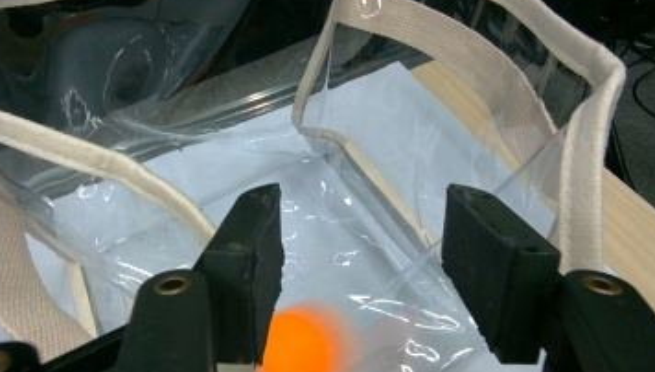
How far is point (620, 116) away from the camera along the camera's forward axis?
1.241 m

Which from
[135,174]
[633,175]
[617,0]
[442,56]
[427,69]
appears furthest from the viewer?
[617,0]

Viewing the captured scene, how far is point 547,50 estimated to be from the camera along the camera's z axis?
0.151 m

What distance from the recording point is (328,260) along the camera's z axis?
0.304m

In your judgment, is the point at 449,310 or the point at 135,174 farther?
the point at 449,310

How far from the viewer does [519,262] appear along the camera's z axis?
0.072 m

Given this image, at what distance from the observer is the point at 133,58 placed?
20.8 centimetres

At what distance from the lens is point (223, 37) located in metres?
0.228

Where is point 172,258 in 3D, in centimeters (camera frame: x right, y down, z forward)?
(-11.9, 5.6, 30.5)

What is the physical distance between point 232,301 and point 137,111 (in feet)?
0.649

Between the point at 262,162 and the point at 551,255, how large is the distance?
0.996 ft

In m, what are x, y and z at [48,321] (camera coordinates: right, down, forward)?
(-0.105, 0.051, 0.149)

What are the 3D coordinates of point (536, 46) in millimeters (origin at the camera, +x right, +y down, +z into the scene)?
(84, -56, 161)

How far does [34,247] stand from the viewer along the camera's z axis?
312mm

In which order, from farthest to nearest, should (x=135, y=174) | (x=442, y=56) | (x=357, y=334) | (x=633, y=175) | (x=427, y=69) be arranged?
(x=633, y=175)
(x=427, y=69)
(x=357, y=334)
(x=442, y=56)
(x=135, y=174)

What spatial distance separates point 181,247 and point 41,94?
0.508 ft

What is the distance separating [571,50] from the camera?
5.35 inches

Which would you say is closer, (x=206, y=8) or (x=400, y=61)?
(x=206, y=8)

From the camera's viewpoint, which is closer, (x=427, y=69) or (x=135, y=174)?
(x=135, y=174)

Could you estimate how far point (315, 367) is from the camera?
10.25 inches

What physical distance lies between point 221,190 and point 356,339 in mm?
164

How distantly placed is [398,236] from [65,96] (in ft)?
0.770

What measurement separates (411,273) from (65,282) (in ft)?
0.848
